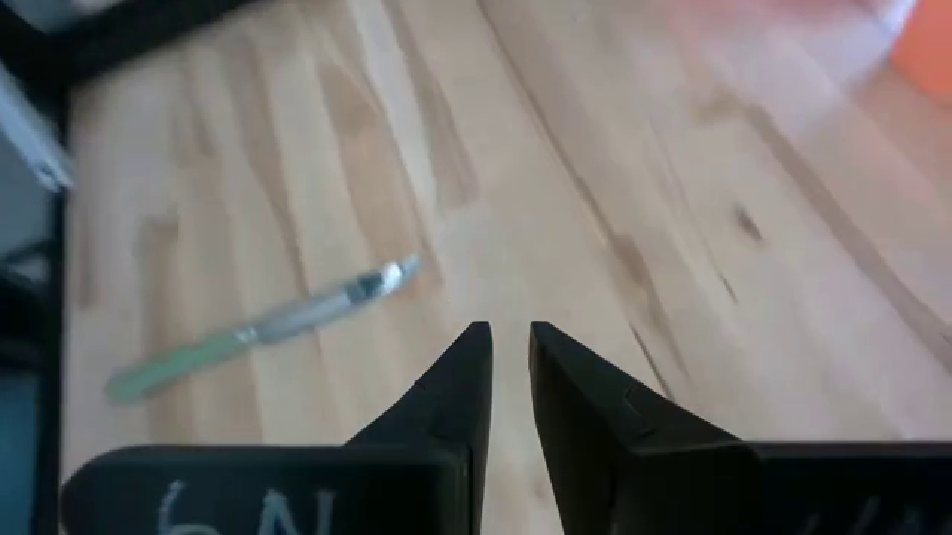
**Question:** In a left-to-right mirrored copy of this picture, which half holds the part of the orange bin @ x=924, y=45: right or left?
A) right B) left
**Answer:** B

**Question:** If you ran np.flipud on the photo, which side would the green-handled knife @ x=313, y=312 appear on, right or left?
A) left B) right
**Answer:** A

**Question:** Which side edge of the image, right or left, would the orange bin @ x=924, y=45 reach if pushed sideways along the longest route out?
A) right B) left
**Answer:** B

